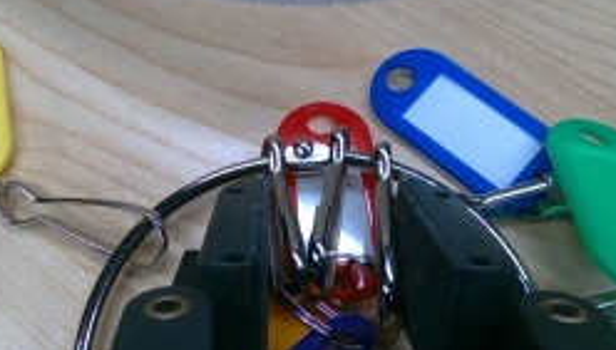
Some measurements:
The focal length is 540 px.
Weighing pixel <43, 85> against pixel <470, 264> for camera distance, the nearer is pixel <470, 264>.
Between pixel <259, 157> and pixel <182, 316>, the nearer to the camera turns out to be pixel <182, 316>.
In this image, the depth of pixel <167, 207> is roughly 11.5cm.
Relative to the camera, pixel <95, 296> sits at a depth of 10.4cm.
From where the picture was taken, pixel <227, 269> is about 6.9cm away.
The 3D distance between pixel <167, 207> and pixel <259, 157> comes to 2.3cm.
